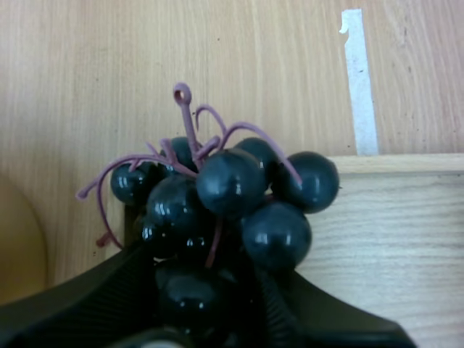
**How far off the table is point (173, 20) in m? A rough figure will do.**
Its height is 0.00 m.

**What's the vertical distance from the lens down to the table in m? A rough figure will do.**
The camera is at 0.15 m.

